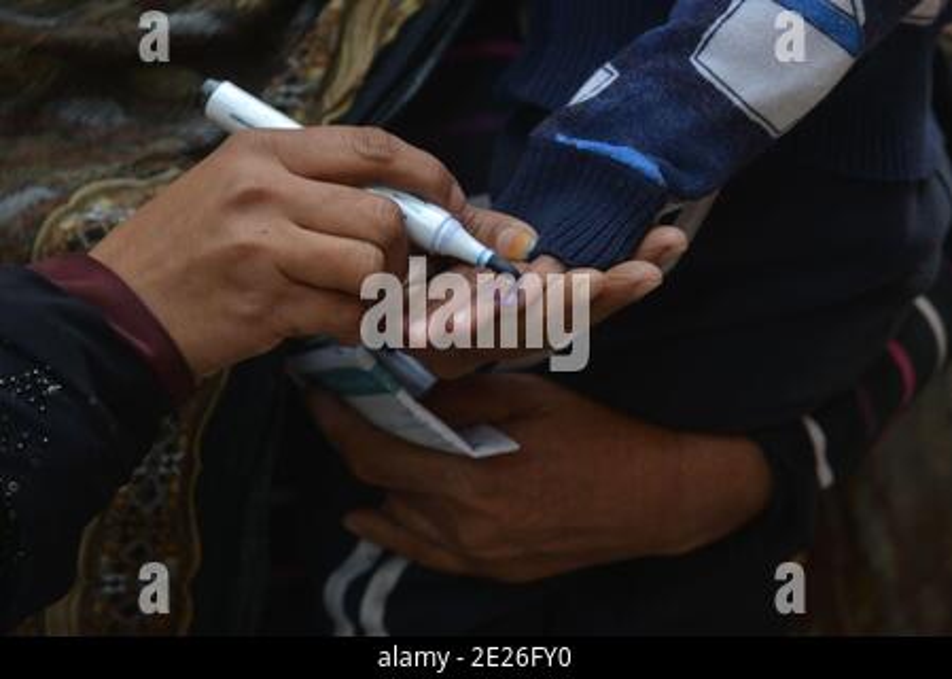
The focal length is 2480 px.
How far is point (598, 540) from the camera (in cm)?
107.0
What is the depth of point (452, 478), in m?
1.045
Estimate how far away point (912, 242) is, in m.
1.018
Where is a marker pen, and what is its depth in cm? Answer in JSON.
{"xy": [414, 209], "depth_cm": 88.8}
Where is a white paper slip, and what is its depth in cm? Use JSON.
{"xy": [393, 397], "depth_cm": 98.6}
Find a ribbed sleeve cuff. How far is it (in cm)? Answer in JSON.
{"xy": [582, 204], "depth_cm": 88.3}
